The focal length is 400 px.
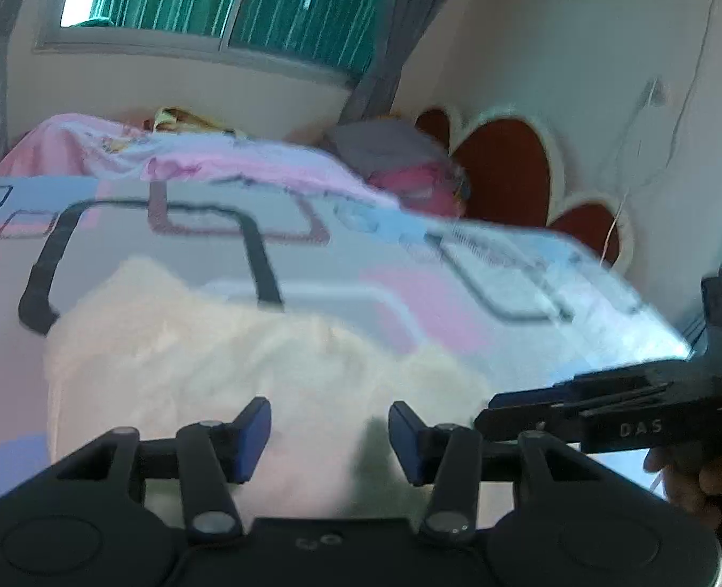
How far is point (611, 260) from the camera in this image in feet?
4.11

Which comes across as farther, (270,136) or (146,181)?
(270,136)

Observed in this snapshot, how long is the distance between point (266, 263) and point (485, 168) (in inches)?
61.66

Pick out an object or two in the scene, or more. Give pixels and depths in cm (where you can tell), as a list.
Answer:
- pink blanket [192, 161]: 61.9 cm
- green-curtained window [234, 0]
- cream garment [214, 357]
- red petal-shaped headboard [507, 161]: 161.7 cm

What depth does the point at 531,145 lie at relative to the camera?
1.52 m

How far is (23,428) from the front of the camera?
15.8 cm

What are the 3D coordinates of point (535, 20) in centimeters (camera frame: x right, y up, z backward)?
(86.4, 133.6, -145.2)

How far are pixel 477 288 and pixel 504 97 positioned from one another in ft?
5.08

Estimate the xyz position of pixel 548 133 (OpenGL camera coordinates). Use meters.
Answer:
(0.800, 0.684, -1.454)

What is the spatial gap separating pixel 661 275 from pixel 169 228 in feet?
4.84

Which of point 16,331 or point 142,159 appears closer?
point 16,331

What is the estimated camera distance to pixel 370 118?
193.8 centimetres

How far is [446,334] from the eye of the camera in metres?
0.43

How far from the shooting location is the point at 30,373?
18.8 cm

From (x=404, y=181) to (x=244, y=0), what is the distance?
1120 mm

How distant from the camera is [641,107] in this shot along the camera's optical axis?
3.683 feet

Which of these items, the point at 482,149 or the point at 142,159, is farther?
the point at 482,149

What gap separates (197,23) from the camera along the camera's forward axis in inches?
52.45
